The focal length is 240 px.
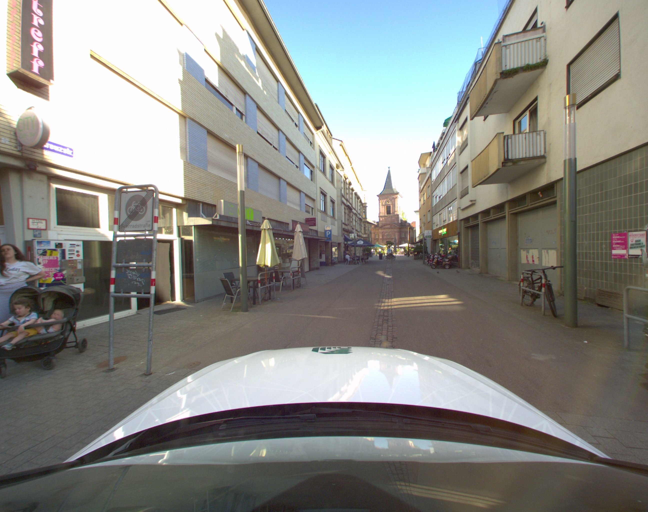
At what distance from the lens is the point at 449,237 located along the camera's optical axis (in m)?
22.3

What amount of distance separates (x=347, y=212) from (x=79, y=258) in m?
33.5

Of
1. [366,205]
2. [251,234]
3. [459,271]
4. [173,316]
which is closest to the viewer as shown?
[173,316]

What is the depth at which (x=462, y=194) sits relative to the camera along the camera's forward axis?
1727cm

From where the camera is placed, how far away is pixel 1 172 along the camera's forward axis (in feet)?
14.5

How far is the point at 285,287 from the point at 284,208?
5576 millimetres

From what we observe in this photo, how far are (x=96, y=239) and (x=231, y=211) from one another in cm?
367

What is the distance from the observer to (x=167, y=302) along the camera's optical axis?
779cm

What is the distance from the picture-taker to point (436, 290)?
9317mm

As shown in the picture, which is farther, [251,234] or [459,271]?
[459,271]

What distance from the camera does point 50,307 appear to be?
12.4 ft

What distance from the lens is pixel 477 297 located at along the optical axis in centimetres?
777

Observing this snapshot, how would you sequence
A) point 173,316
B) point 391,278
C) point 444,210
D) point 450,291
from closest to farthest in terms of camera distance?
point 173,316, point 450,291, point 391,278, point 444,210

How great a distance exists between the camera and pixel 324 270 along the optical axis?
765 inches

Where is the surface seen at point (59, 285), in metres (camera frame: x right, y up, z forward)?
(-4.16, -0.48, 3.75)

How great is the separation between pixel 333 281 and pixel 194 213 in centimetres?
706

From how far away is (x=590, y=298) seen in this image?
21.6 feet

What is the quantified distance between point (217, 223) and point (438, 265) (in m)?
17.3

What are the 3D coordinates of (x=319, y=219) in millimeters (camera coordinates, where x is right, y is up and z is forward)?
(-820, 3120, 21974)

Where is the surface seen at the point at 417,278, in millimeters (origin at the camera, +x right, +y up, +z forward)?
(5038, -1324, 13741)

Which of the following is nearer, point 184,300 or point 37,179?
point 37,179

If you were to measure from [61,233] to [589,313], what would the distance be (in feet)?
37.9

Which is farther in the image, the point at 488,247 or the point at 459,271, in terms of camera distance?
the point at 459,271
